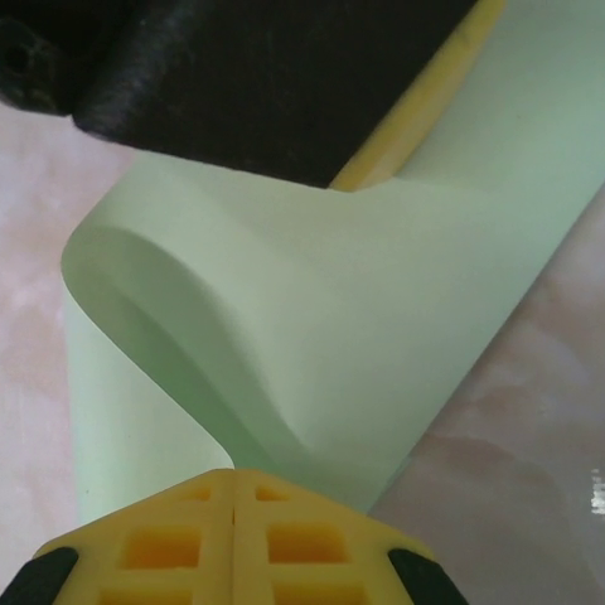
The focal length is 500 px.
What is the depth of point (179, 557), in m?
0.07
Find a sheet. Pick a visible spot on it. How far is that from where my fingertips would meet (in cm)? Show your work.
Where the fingertips would meet: pixel (236, 495), depth ≈ 9.3 cm
Sheet: pixel (334, 315), depth ≈ 10.8 cm
Forward = object depth - fingertip depth = 10.8 - 9.3 = 1.5 cm
Right of the fingertips ≈ 2.1 cm
Down from the fingertips ≈ -3.4 cm
Distance = √(forward² + right² + down²) = √(1.5² + 2.1² + (-3.4)²) = 4.3 cm
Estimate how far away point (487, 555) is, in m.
0.09
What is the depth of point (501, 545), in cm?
9.3
